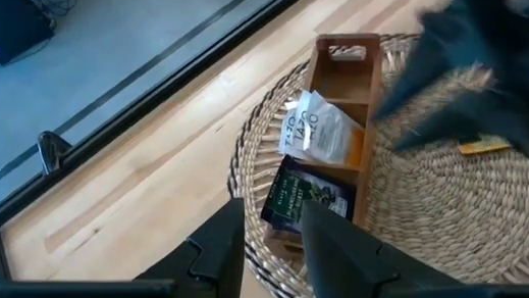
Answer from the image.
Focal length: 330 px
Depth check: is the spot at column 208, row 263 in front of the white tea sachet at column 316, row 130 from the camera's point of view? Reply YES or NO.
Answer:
YES
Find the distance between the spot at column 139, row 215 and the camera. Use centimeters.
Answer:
Measured from the camera, the spot at column 139, row 215 is 39.1cm away.
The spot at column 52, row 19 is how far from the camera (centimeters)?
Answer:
From the lens, the spot at column 52, row 19 is about 235.4cm away.
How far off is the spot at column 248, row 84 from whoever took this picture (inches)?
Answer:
Relative to the camera, the spot at column 248, row 84 sits at a depth of 18.5in.
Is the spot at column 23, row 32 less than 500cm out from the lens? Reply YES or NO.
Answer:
YES
